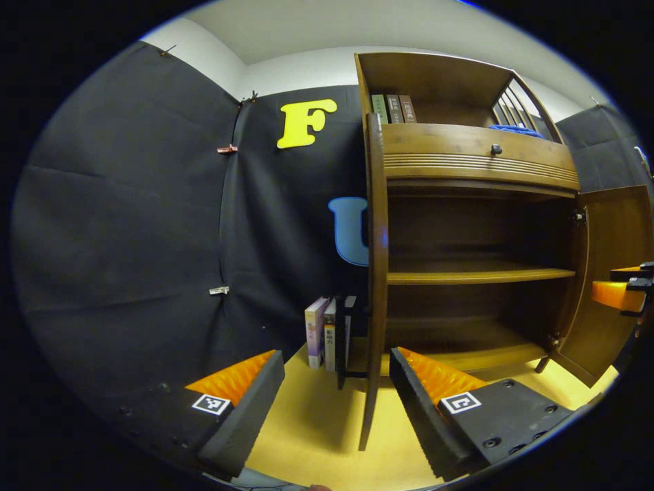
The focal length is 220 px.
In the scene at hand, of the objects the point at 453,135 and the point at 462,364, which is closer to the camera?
the point at 453,135

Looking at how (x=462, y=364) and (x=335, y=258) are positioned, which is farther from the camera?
(x=335, y=258)

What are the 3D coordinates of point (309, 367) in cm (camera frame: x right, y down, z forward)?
(-6.5, 47.5, 64.8)

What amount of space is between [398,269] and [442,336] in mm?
353

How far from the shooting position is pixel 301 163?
0.915 meters

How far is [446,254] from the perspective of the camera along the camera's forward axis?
700 millimetres

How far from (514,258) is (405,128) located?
2.016 ft

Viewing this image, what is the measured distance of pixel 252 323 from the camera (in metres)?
0.991

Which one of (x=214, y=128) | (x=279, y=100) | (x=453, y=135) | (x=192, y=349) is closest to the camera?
(x=453, y=135)

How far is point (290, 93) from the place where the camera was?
90.6cm

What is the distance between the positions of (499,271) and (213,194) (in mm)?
1061

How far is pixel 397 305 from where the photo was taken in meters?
0.781

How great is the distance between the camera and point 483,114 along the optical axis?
24.46 inches

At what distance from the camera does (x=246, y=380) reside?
0.311 feet

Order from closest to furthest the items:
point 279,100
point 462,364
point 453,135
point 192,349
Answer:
point 453,135
point 462,364
point 192,349
point 279,100

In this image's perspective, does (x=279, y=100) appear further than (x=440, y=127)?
Yes

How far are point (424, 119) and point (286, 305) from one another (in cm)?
113.6

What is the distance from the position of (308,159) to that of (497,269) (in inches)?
34.03

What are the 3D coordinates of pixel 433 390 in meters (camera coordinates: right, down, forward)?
(0.050, 0.079, 0.075)

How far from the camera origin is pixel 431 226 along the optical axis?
71.5cm

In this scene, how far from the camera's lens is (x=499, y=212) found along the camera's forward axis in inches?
24.33

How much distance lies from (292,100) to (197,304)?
1.185m

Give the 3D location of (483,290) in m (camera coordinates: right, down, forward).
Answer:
(0.602, 0.195, 0.674)
